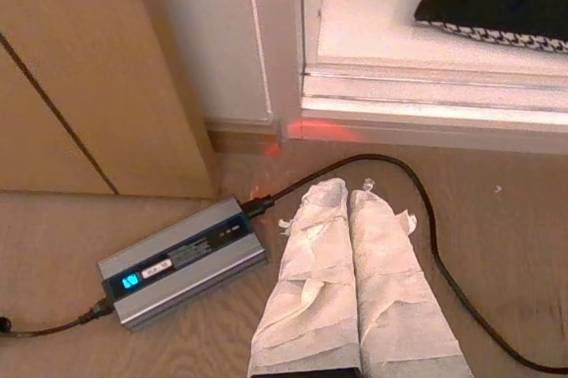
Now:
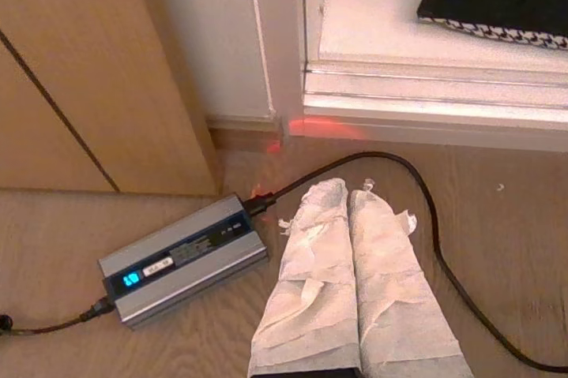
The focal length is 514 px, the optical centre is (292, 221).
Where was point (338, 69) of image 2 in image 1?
[336, 72]
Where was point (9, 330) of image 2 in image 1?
[8, 332]
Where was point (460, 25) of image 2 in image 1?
[457, 28]
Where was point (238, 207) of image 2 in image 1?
[237, 209]
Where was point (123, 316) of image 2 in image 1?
[122, 318]
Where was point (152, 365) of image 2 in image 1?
[150, 367]
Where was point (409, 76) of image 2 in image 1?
[407, 78]
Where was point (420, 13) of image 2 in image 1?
[417, 16]
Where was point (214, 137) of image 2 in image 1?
[213, 140]
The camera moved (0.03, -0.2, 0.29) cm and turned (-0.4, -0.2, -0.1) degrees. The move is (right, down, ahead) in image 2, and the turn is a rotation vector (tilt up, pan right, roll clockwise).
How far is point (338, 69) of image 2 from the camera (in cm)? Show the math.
Match in image 1: (336, 72)
Lens distortion: small
Without the rotation = (336, 72) rotated by (0.4, 0.2, 0.1) degrees = (338, 68)
Disparity in y = 68 - 69 = -1 px, too small to triangulate
Depth: about 84.7 cm
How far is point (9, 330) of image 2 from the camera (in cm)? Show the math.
Match in image 1: (8, 332)
Lens distortion: small
Without the rotation = (8, 332) rotated by (0.4, 0.2, 0.1) degrees = (11, 328)
Disparity in x = 11 - 9 = 2 px, too small to triangulate
Depth: about 74.2 cm
